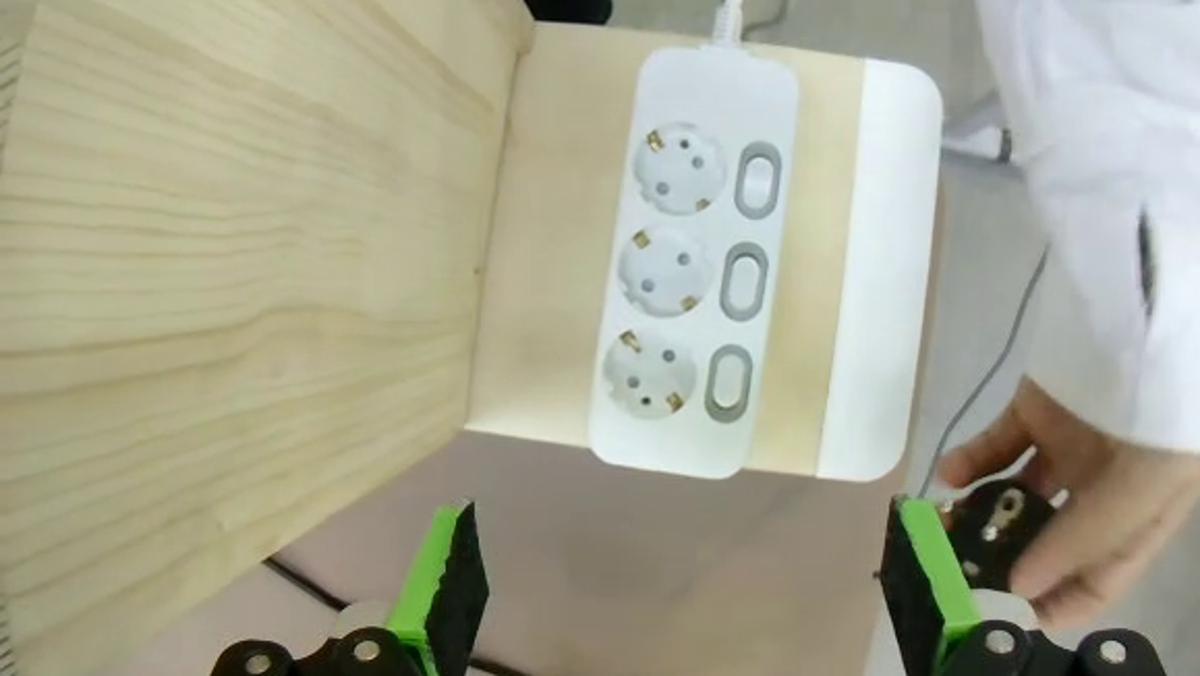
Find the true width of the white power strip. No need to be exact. Around 7 cm.
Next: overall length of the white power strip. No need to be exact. Around 18 cm.
